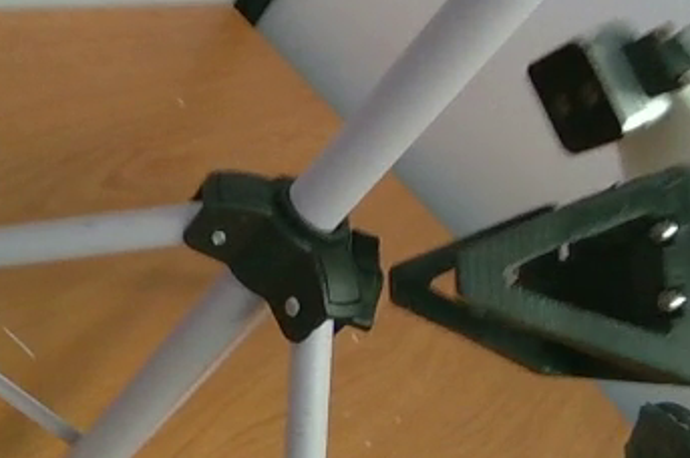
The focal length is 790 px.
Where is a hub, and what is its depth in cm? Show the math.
Pixel: (284, 256)
Endpoints: (197, 194), (373, 317)
Span in pixels = sqrt((373 - 197)^2 + (317 - 194)^2) = 215 px
Physical span: about 6.6 cm
Distance from the camera = focal length * physical span / span in pixels = 790 * 6.6 / 215 = 24.3 cm
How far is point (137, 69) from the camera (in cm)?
69.8
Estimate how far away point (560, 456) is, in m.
0.639
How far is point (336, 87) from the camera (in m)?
0.903
